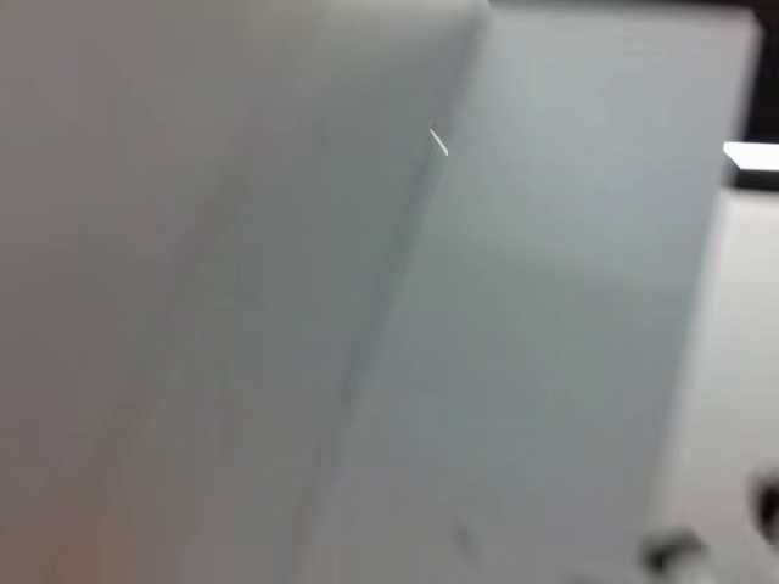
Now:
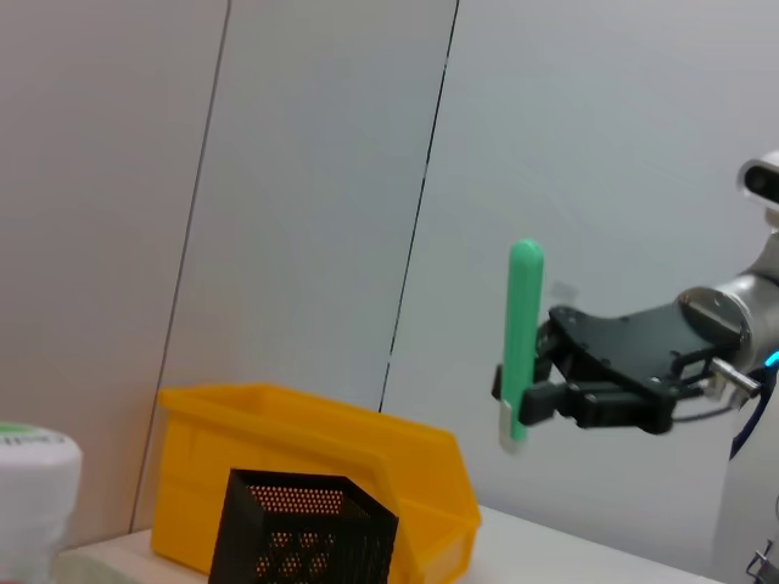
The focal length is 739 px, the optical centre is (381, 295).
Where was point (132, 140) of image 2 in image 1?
[68, 387]
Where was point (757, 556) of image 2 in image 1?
out of view
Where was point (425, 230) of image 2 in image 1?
[342, 472]
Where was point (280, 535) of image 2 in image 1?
out of view
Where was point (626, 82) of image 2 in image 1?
[536, 357]
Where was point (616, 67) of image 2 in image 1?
[528, 343]
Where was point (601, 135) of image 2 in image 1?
[513, 402]
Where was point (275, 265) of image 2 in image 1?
[186, 508]
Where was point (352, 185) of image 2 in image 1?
[275, 426]
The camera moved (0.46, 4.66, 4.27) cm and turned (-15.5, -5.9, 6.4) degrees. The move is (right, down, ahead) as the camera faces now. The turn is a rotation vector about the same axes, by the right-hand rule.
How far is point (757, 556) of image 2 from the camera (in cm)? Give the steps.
Match in image 1: out of view, so can't triangulate
Depth ≈ 186.5 cm
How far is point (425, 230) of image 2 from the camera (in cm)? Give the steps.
Match in image 1: (342, 472)
Lens distortion: small
Without the rotation = (342, 472) rotated by (15.5, 5.9, -6.4) degrees = (427, 268)
Parallax in y = 268 - 230 = 38 px
Pixels from centre = 268 - 295 = -27 px
Depth = (focal length × move down - pixels from centre × move ahead) / parallax = (739 × 4.66 - (-27) × 4.27) / 38 = (3443.74 - (-115.29)) / 38 = 3559.03 / 38 = 93.7 cm
